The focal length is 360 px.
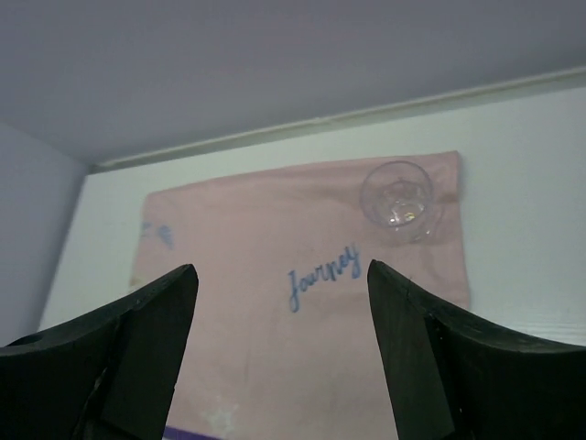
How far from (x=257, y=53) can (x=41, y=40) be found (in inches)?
12.42

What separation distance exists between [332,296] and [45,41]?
21.50 inches

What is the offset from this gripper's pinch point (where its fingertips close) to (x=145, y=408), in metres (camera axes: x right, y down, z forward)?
(-0.035, 0.031, -0.052)

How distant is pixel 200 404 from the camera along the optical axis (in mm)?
522

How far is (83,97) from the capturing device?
2.088ft

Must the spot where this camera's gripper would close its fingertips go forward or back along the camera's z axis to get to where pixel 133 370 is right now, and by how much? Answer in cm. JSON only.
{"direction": "back", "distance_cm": 5.9}

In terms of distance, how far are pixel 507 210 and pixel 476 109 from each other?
0.154 meters

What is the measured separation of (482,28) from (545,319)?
1.104 feet

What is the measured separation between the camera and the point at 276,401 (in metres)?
0.475

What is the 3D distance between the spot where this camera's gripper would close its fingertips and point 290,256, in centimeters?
38.8

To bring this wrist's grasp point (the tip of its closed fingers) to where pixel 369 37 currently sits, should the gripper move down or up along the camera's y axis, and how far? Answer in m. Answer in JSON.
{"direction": "up", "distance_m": 0.252}

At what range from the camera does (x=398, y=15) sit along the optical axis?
0.418 m

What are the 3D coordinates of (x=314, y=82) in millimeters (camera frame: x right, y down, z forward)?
(30, -210, 542)

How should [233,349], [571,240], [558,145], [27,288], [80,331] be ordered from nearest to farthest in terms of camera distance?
1. [80,331]
2. [571,240]
3. [558,145]
4. [233,349]
5. [27,288]

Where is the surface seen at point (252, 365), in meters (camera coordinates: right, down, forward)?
(-0.060, 0.200, 0.506)

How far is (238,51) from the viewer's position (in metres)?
0.498

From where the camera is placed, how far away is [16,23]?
0.490 m

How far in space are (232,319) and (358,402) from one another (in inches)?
8.54

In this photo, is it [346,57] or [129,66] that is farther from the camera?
[129,66]

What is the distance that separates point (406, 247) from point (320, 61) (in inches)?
11.02

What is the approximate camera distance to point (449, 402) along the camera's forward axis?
7.2 cm

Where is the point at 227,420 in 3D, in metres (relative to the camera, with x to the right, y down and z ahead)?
(-0.093, 0.273, 0.496)

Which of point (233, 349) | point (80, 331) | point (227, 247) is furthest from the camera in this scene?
point (227, 247)

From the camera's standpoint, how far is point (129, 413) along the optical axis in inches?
3.50

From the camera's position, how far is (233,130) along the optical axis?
2.252 feet

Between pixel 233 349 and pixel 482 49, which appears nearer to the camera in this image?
pixel 482 49

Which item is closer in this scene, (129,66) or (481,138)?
(481,138)
